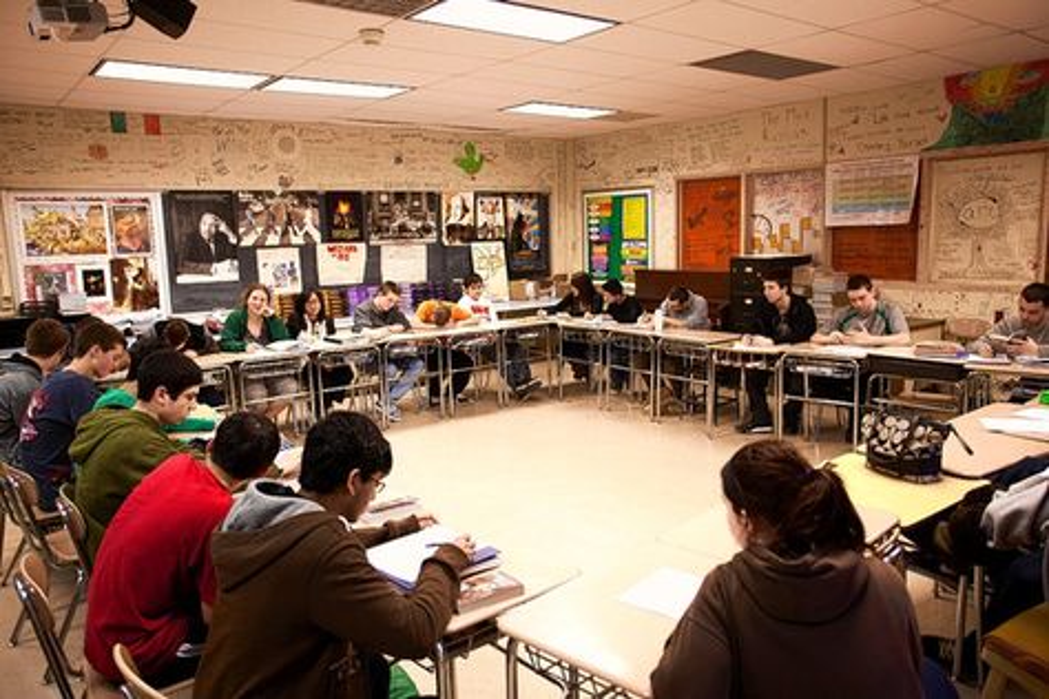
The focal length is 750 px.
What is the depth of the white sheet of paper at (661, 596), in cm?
188.2
